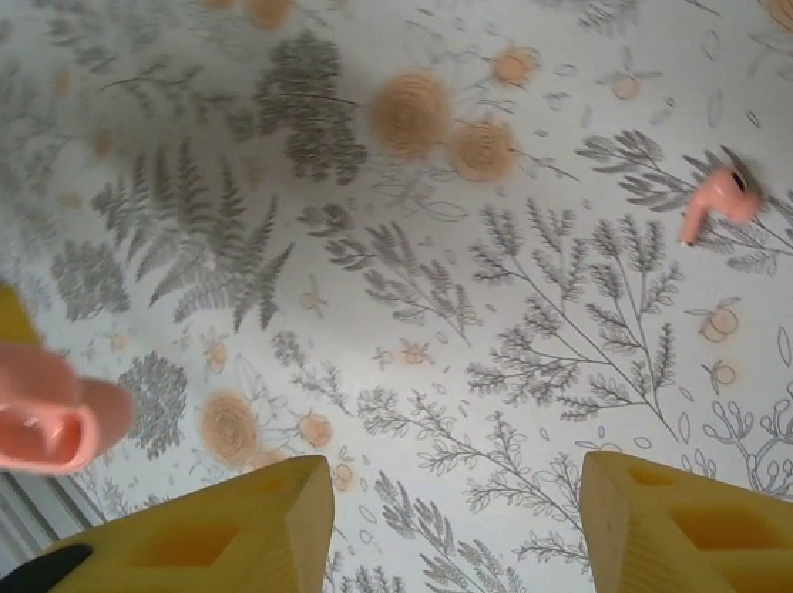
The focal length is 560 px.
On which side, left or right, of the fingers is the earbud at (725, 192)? Right, as far as I can tell.
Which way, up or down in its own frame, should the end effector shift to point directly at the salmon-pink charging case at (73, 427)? It's down.
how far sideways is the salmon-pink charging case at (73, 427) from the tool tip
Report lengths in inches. My estimate is 4.1 in left.
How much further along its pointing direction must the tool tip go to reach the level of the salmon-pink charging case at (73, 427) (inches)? Around 1.9 in forward.
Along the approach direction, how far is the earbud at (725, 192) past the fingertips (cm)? 11.9 cm along the approach axis.
